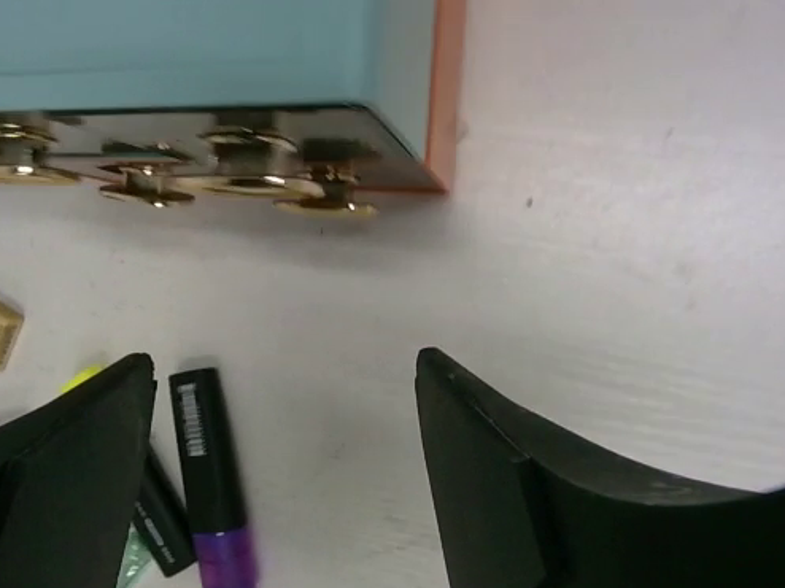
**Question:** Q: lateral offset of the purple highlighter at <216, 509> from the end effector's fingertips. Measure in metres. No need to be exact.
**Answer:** The horizontal offset in the image from the tool tip to the purple highlighter at <216, 509> is 0.03 m left.

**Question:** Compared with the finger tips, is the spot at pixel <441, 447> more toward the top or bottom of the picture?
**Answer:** The spot at pixel <441, 447> is closer to the bottom edge than the finger tips.

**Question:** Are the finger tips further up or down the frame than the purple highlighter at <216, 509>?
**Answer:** In the frame, the finger tips appear further up.

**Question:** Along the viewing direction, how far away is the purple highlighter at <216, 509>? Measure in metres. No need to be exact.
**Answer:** The depth of the purple highlighter at <216, 509> is 0.28 m.

